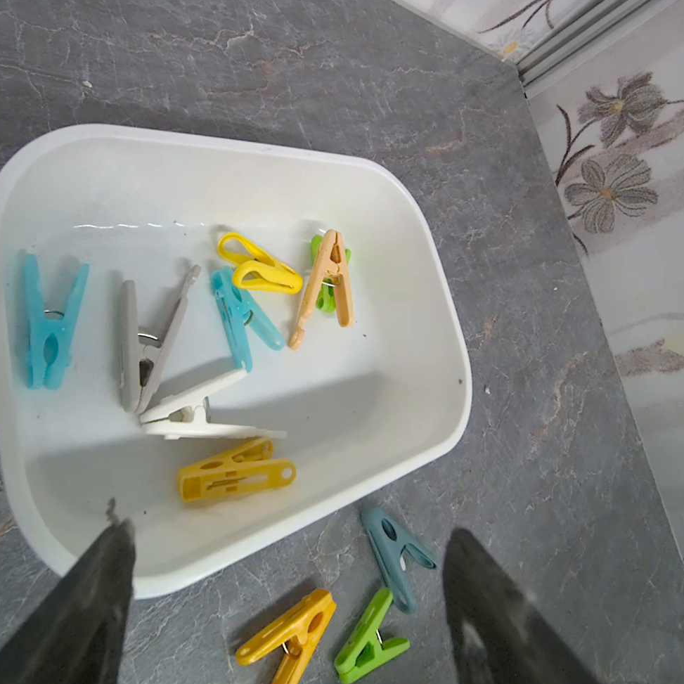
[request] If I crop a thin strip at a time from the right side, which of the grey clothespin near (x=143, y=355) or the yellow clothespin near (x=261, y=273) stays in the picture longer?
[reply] the grey clothespin
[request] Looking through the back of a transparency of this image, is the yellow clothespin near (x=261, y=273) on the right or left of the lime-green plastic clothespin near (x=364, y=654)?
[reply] right
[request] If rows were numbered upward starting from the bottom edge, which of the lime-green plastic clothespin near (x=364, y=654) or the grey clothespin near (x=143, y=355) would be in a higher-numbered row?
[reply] the grey clothespin
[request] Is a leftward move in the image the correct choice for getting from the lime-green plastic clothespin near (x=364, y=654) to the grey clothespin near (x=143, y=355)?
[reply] yes
